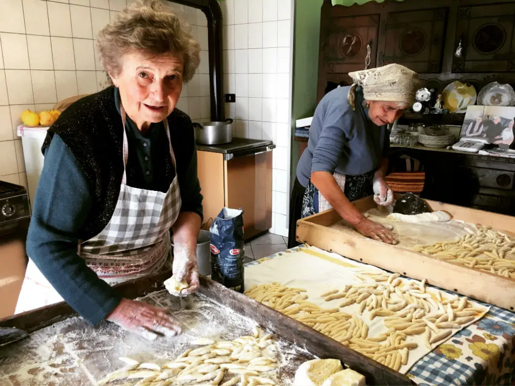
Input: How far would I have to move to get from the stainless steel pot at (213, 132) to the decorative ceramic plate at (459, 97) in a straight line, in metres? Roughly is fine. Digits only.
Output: 1.7
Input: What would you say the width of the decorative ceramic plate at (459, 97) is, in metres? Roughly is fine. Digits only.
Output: 0.2
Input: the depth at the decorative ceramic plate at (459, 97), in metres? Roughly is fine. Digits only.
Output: 3.9
